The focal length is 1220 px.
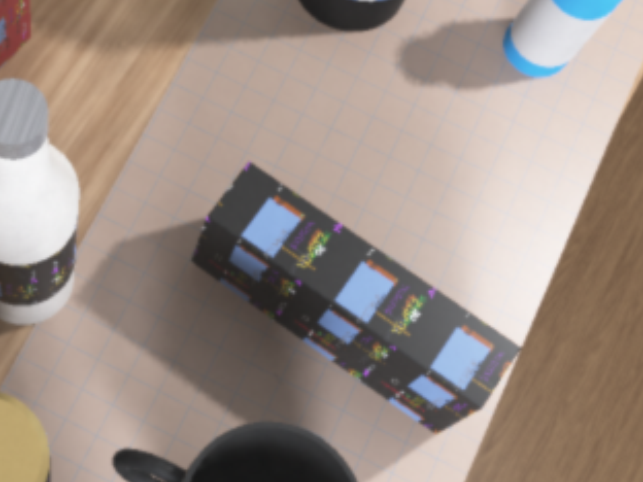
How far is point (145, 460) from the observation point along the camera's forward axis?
1.958 ft

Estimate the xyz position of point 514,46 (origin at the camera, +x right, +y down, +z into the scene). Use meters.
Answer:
(0.120, -0.123, 0.810)

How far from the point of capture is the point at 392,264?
0.671 m

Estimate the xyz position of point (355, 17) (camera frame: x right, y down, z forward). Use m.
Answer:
(0.020, -0.141, 0.789)

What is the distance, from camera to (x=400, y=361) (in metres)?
0.668

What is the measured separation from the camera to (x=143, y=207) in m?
0.738

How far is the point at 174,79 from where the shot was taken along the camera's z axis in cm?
77.0

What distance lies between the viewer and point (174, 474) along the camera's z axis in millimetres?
596

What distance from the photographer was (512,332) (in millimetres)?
761

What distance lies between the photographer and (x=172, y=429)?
0.697 meters

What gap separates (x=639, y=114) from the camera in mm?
1775
